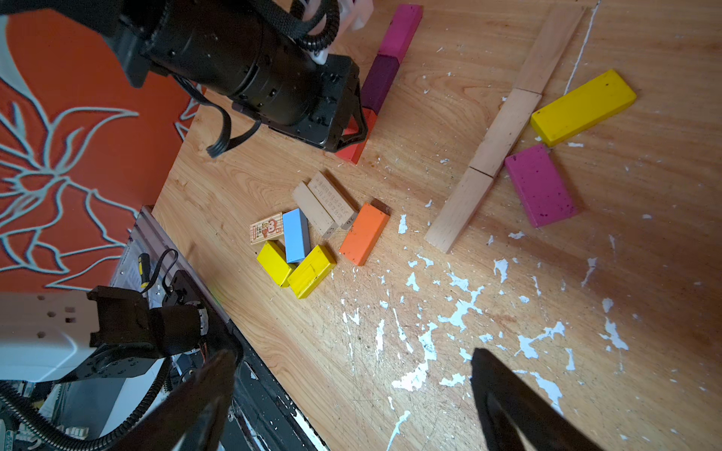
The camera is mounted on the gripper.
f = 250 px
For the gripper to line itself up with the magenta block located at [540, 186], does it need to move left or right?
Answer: Right
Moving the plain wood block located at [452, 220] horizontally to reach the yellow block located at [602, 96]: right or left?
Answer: Right
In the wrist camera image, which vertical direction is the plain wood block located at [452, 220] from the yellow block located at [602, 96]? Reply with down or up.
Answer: Down
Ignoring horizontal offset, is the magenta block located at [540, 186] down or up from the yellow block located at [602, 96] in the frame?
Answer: Down
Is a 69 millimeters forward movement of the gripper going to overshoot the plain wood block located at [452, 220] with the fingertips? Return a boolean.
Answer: False
